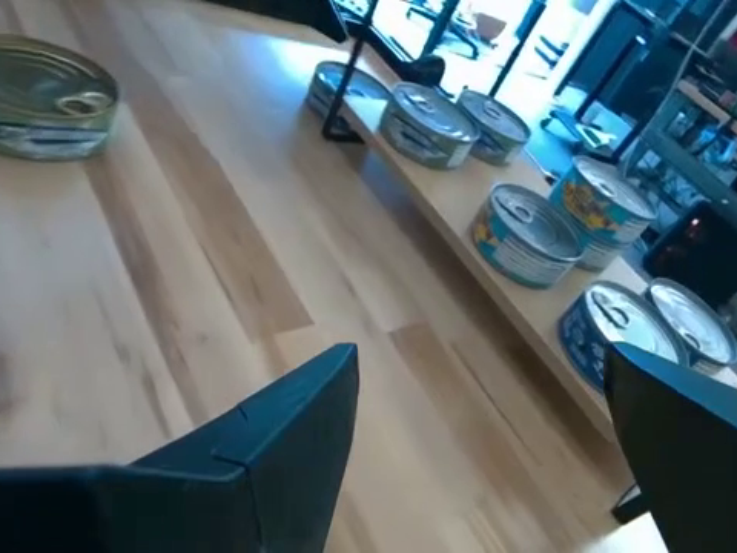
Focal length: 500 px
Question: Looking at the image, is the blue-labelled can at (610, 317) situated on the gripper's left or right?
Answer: right

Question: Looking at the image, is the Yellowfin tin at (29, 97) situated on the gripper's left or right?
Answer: left

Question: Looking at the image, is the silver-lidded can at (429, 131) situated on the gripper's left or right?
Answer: left

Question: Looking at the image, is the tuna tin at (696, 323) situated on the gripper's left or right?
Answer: right

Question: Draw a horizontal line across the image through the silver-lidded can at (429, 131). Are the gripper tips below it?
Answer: yes

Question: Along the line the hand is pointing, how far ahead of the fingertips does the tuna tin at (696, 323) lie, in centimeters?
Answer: about 26.3 centimeters

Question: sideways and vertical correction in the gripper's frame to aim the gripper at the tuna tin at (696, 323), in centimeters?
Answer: 19.2 centimeters right, 11.7 centimeters down

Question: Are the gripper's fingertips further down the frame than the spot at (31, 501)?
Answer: no

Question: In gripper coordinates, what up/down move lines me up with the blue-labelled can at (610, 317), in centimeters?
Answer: 8.8 centimeters down

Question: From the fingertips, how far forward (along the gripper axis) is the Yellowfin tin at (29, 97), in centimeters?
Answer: about 21.1 centimeters

